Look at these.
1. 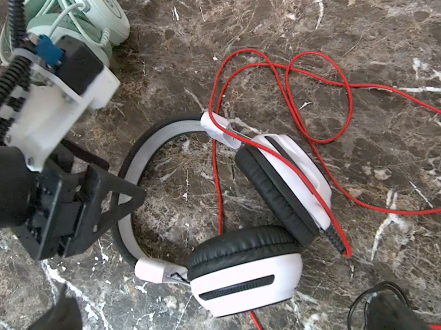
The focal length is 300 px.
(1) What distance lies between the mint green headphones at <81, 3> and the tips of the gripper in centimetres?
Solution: Approximately 37.0 centimetres.
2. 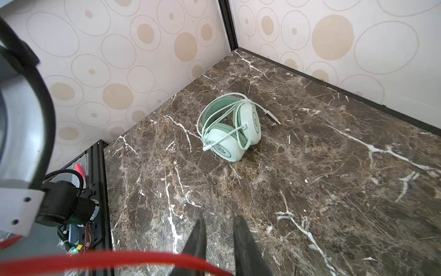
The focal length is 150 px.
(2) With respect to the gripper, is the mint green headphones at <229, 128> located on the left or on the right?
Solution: Looks like right.
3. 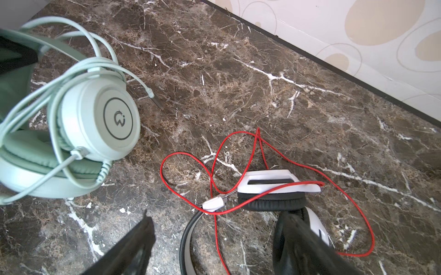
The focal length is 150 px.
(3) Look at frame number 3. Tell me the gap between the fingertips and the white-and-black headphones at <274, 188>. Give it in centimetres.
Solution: It measures 12.8 centimetres.
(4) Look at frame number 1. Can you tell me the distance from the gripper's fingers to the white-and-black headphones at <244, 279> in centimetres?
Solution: I estimate 13.6 centimetres.
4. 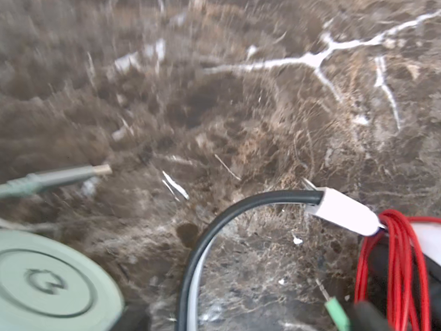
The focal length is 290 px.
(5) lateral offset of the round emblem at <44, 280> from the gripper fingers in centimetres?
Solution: 9.7 centimetres to the left, more or less.
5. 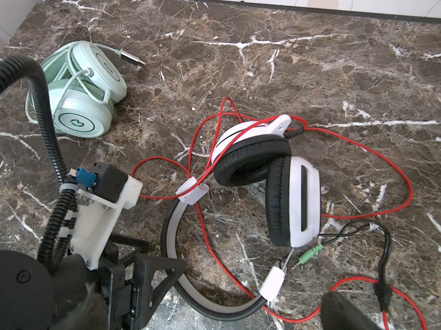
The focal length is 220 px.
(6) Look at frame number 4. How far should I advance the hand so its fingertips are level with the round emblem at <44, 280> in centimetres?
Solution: 3.9 centimetres more.
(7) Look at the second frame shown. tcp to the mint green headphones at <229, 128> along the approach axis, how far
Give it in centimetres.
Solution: 25.2 centimetres forward.
